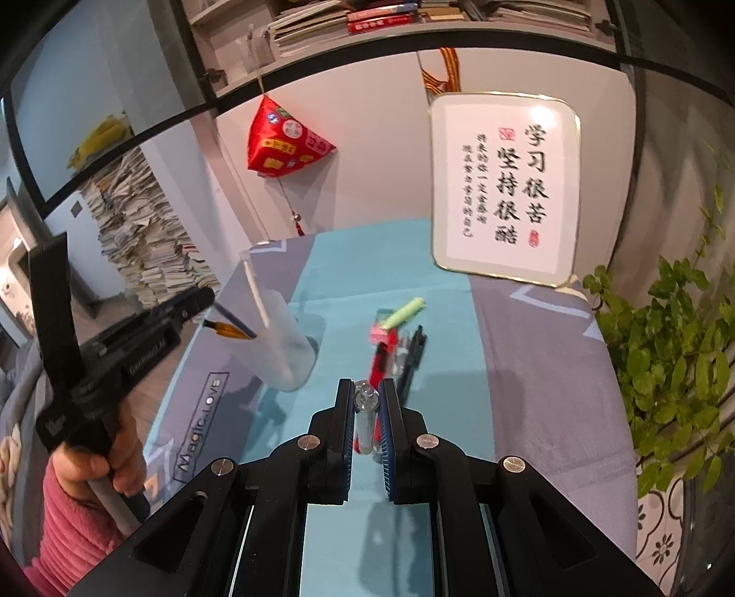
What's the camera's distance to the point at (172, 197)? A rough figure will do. roughly 657 mm
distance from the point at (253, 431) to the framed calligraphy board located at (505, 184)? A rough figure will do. roughly 409 mm
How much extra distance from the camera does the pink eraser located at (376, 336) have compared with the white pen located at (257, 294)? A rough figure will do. roughly 50 mm
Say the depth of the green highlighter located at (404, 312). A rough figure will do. roughly 323 mm
